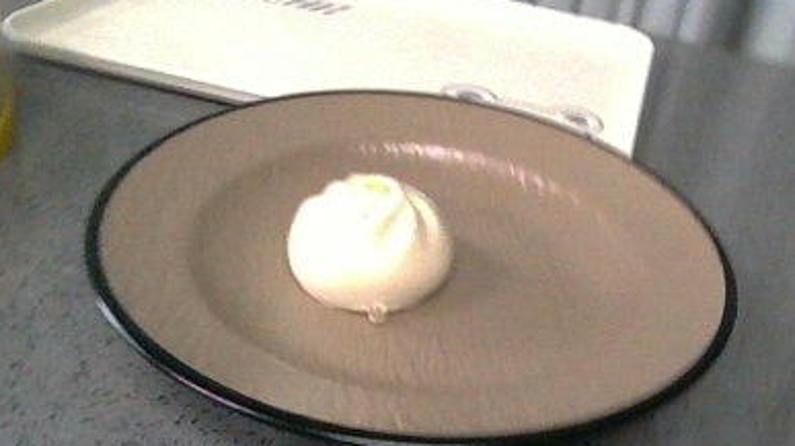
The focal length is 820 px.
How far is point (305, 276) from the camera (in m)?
0.281
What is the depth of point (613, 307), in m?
0.294
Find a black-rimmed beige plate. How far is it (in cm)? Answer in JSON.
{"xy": [584, 305], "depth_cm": 30.2}
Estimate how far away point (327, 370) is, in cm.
25.1
